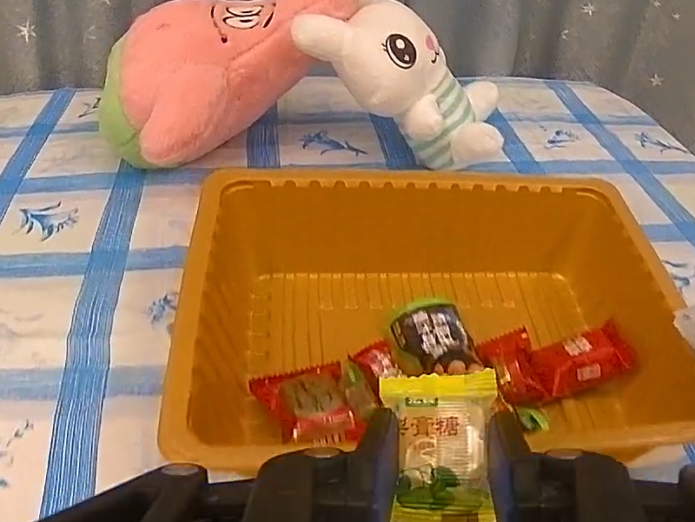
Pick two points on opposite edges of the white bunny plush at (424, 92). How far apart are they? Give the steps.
Physical size ≈ 16.0 cm
Edge pixels: (347, 20), (495, 159)
Apparent size = √((495 - 347)² + (159 - 20)²) = 203 px
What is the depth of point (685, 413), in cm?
31.7
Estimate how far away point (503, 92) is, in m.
0.722
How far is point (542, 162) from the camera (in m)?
0.597
